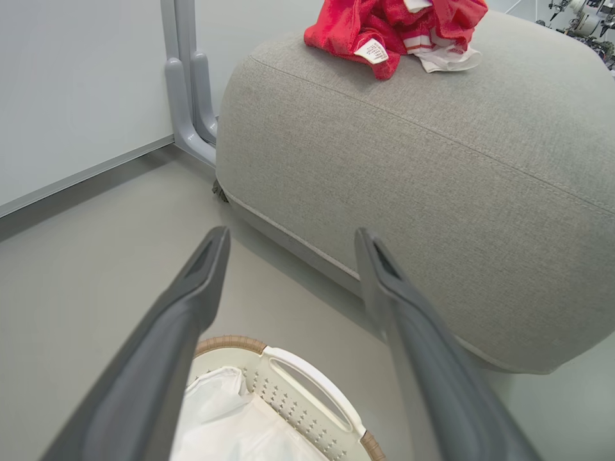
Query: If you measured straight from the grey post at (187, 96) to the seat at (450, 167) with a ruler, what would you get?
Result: approximately 57.5 cm
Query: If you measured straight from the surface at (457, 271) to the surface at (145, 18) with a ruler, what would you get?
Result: approximately 65.3 cm
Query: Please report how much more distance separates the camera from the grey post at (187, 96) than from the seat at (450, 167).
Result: approximately 33.0 cm
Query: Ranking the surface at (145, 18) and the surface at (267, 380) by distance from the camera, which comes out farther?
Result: the surface at (145, 18)
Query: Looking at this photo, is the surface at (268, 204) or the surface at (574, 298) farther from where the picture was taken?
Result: the surface at (268, 204)
